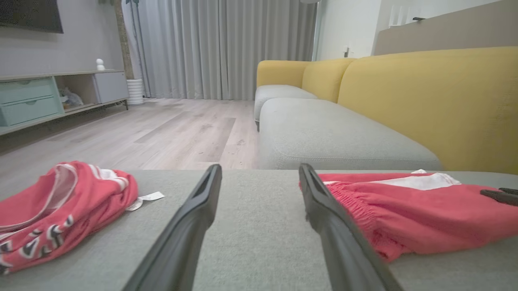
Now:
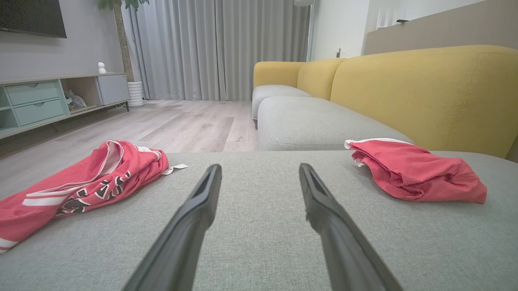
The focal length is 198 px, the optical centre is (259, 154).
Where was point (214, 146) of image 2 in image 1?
[213, 150]
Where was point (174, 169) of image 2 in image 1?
[143, 201]
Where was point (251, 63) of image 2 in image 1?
[255, 61]
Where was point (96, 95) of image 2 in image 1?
[93, 93]
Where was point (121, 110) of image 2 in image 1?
[120, 108]
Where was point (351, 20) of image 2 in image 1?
[361, 18]
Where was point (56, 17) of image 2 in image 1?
[53, 11]
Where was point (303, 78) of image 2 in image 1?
[309, 78]
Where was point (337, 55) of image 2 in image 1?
[345, 54]
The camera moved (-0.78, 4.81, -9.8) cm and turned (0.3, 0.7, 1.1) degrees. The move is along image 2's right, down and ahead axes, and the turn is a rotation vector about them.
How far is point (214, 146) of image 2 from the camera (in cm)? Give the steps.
In image 1: (213, 150)
Lens distortion: small
With the camera's turn undone = (213, 150) rotated by (-0.3, -0.7, -1.1) degrees = (210, 152)
Shift in y = 152 - 146 = 6 px, too small to triangulate
Estimated depth ≈ 154.5 cm
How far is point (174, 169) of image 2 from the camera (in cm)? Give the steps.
In image 1: (143, 201)
Lens distortion: small
With the camera's turn undone = (143, 201) rotated by (-0.3, -0.7, -1.1) degrees = (141, 205)
Shift in y = 205 - 169 = 36 px
Pixels from centre = 205 - 154 = 51 px
Depth = (focal length * move down - pixels from centre * move ahead) / shift = (198 * 4.81 - 51 * (-9.8)) / 36 = (952.38 - (-499.8)) / 36 = 1452.18 / 36 = 40.3 cm
